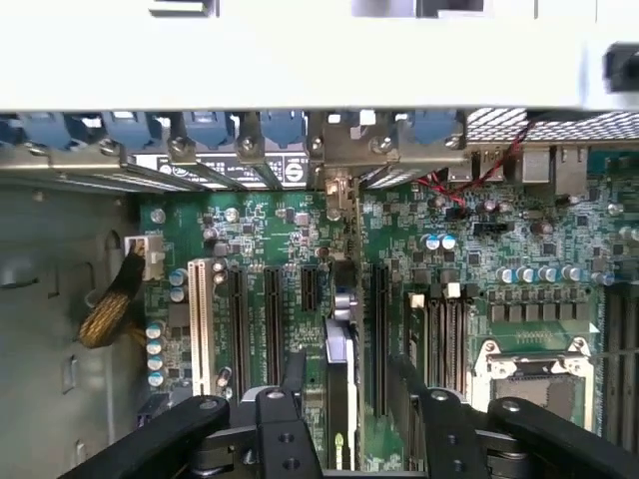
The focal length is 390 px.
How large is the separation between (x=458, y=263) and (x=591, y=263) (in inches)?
3.23

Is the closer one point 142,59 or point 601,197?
point 142,59

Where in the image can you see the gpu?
[341, 329]

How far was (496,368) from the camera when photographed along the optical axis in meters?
0.23

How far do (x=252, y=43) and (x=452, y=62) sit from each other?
3.8 cm

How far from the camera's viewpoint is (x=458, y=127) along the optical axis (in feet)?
0.39

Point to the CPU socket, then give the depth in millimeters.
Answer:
[530,374], 235 millimeters

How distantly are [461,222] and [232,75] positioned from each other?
0.613ft

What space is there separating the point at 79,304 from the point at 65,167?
0.09 m

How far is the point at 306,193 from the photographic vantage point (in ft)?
0.74

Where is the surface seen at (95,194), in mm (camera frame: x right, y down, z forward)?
(-108, -24, 189)

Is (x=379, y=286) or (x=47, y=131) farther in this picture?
(x=379, y=286)

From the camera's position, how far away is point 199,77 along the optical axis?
0.239ft

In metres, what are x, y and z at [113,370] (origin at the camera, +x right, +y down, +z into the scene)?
(-0.106, 0.065, 0.201)

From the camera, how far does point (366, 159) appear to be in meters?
0.12

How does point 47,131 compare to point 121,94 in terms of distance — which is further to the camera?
point 47,131

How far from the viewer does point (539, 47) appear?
0.249 ft

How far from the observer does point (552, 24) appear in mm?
76

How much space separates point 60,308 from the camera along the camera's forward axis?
0.531 ft
